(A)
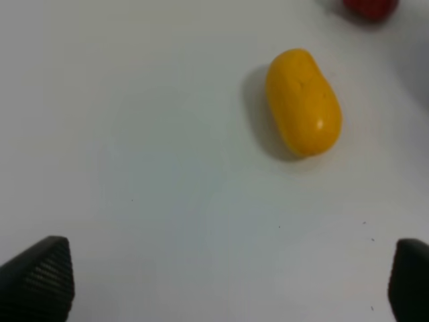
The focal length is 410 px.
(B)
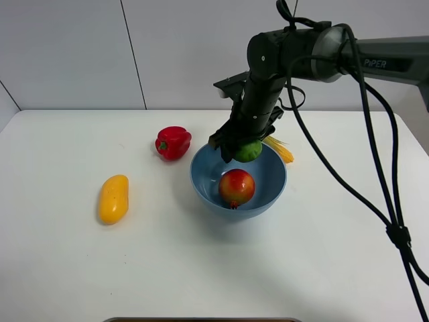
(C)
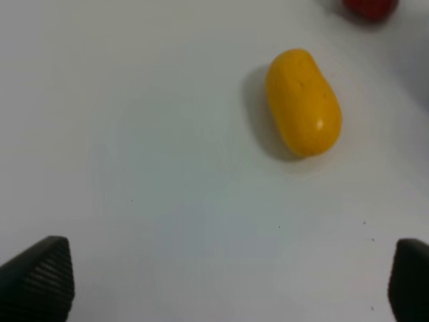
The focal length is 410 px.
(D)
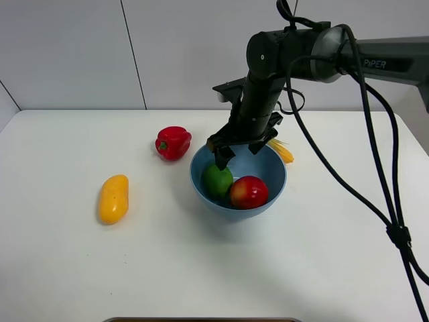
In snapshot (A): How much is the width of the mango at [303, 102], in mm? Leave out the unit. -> 58
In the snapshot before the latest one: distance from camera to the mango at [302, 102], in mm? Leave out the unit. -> 359
